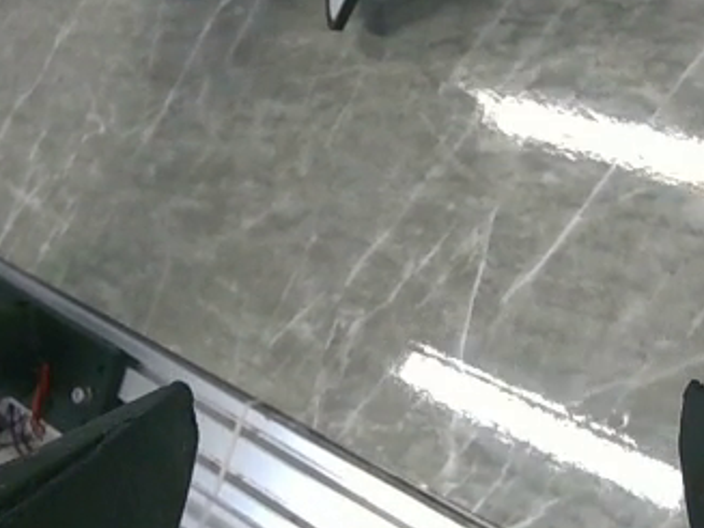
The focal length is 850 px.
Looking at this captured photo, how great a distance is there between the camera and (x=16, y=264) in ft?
2.176

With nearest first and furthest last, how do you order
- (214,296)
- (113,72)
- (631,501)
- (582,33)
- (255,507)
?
1. (631,501)
2. (582,33)
3. (255,507)
4. (214,296)
5. (113,72)

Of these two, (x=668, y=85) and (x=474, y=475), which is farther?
(x=474, y=475)

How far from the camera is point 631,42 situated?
38.9cm

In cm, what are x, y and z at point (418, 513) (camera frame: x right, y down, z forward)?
(3.4, 12.8, 42.8)

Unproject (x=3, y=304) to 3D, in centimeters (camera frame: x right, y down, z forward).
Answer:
(-24.1, 2.9, 62.2)

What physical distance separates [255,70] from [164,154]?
89 millimetres

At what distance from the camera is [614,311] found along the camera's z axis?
1.240ft

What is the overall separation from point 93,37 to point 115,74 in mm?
41

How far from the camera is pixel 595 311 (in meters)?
0.384

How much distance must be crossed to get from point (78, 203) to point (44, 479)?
1.795 ft

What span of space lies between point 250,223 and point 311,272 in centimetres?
5.8

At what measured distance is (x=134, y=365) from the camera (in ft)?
1.876

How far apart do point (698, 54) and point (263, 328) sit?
283mm

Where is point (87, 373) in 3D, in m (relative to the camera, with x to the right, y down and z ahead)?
(-0.174, 0.074, 0.584)

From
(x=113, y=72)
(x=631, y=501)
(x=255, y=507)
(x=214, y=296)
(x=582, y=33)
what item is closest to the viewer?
(x=631, y=501)

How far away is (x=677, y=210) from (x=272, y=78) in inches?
10.43

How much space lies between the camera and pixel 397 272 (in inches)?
17.87

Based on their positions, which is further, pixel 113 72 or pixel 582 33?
pixel 113 72

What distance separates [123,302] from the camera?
58.5cm

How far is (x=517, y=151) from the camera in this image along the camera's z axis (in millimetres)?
418

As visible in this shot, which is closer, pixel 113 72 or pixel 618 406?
pixel 618 406

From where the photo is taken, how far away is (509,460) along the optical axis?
1.317 ft
